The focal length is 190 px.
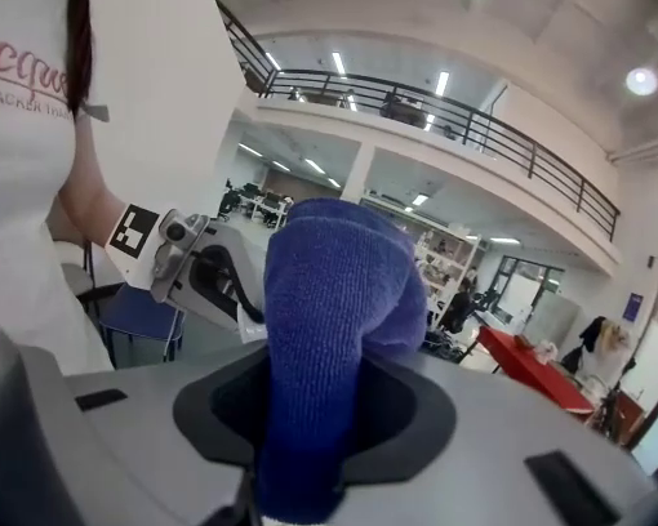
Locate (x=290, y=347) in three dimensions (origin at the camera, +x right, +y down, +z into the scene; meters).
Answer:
(-0.017, 0.038, 0.083)

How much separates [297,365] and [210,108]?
1923 mm

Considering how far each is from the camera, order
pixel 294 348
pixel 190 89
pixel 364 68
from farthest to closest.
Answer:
1. pixel 364 68
2. pixel 190 89
3. pixel 294 348

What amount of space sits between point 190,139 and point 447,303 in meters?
3.767

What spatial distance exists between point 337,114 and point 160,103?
2696 mm

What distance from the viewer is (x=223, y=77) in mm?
1056

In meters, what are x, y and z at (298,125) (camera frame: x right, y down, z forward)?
(-0.522, -2.469, 2.973)

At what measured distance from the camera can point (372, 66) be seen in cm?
409.2

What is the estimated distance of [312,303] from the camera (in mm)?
82

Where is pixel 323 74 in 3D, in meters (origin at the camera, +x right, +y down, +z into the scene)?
(-0.055, -3.684, 2.809)

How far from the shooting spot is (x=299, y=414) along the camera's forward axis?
83 millimetres

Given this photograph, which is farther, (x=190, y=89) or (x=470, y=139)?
(x=470, y=139)

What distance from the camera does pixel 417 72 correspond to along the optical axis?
3.665m

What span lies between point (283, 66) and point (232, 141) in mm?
4097

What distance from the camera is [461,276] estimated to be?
8.870ft

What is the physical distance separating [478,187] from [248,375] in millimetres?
3533

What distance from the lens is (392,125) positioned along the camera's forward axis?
249.4cm

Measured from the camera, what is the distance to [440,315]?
9.444ft

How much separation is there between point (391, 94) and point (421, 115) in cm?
65.8

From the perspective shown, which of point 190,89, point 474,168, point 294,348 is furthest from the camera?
point 474,168

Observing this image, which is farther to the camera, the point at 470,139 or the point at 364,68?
the point at 364,68

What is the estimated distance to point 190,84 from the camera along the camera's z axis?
2.830 ft

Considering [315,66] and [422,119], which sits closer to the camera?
[422,119]
